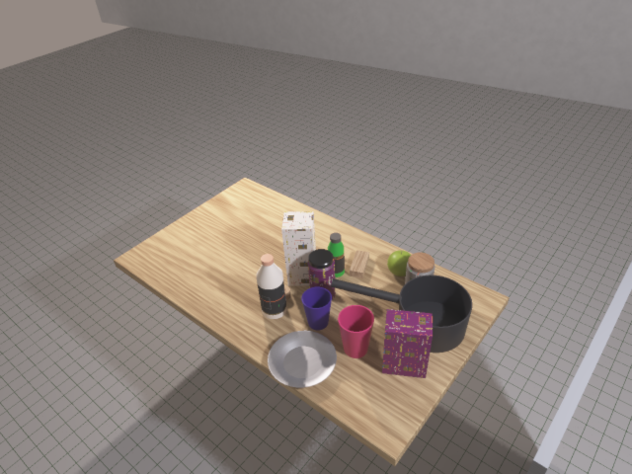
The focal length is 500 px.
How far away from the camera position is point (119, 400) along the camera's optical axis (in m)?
1.822

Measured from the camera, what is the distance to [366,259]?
1.420 m

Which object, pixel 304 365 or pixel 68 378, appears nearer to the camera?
pixel 304 365

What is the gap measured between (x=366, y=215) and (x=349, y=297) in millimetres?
1296

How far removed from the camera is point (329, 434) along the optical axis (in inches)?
66.40

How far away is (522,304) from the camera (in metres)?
2.085

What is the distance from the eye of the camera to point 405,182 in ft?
9.235

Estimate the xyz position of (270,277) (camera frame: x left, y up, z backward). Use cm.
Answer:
(11.1, -9.9, -121.1)

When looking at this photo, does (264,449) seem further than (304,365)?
Yes

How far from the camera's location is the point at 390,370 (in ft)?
3.744

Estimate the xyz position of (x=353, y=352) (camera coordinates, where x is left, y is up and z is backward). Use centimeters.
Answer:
(-8.6, -26.8, -117.0)

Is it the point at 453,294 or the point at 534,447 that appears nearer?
the point at 453,294

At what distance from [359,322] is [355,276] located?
0.726ft

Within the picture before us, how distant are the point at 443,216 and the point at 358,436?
5.551ft

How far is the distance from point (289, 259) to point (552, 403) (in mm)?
1107

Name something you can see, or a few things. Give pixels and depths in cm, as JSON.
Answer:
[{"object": "box", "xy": [407, 343], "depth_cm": 107.0}, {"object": "jar", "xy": [321, 270], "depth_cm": 124.6}, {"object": "cup", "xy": [355, 323], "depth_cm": 120.0}, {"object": "bottle", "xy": [271, 288], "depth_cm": 122.4}]

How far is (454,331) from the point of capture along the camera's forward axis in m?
1.147

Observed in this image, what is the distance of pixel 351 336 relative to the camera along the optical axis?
1123 millimetres
